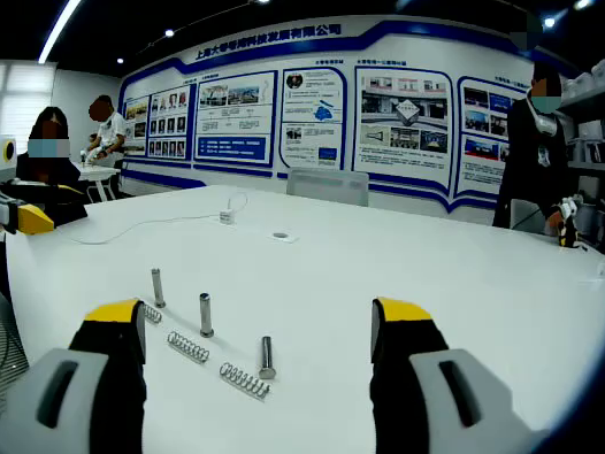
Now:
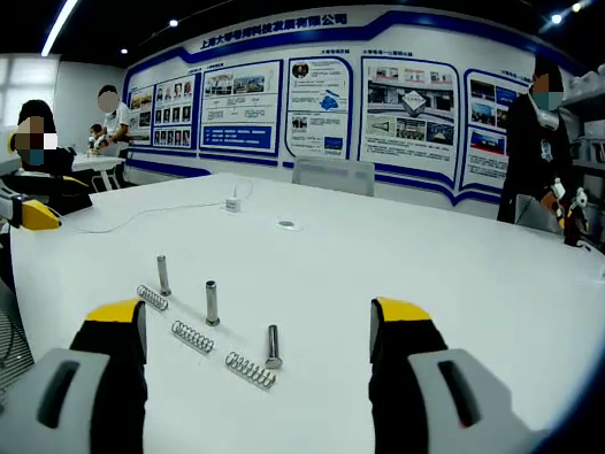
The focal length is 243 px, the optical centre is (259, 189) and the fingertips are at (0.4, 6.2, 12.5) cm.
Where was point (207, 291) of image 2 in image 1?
[201, 303]
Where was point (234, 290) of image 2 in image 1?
[228, 302]
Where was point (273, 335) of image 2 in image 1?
[267, 347]
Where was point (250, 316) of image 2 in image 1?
[244, 328]
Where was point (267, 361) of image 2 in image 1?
[261, 371]
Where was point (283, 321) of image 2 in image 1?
[276, 331]
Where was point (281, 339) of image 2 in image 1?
[274, 350]
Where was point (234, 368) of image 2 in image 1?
[228, 378]
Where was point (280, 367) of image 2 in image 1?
[273, 377]
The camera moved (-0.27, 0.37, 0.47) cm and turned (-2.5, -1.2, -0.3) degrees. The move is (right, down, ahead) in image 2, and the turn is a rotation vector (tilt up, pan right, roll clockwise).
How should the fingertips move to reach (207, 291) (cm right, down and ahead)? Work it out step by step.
Match in image 1: (201, 303)
Lens distortion: too large to triangulate
Depth ≈ 24.1 cm
Right of the camera ≈ -5.6 cm
Down from the camera ≈ 11.0 cm
Offset = (right, down, depth) - fingertips = (-5.6, 11.0, 24.1) - (0.4, 6.2, 12.5) = (-6.0, 4.8, 11.6) cm
Would the fingertips close on that exact spot? no
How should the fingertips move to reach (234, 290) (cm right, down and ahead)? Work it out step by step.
Match in image 1: (228, 302)
Lens distortion: small
Corrected for the turn = (228, 302) rotated by (2.5, 1.2, 0.3) degrees = (233, 289)
Parallax in x = 233 - 234 = -1 px, too small to triangulate
Depth ≈ 32.6 cm
Right of the camera ≈ -3.7 cm
Down from the camera ≈ 14.5 cm
Offset = (right, down, depth) - fingertips = (-3.7, 14.5, 32.6) - (0.4, 6.2, 12.5) = (-4.1, 8.3, 20.1) cm
Would the fingertips close on that exact spot? no
